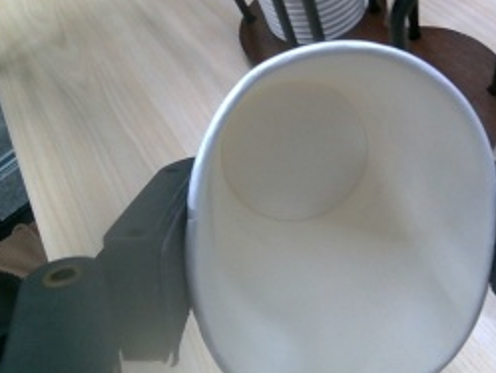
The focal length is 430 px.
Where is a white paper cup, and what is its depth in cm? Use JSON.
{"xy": [339, 230], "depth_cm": 13.7}
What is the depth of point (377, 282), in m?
0.108
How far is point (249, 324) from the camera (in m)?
0.089
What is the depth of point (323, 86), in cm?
12.0
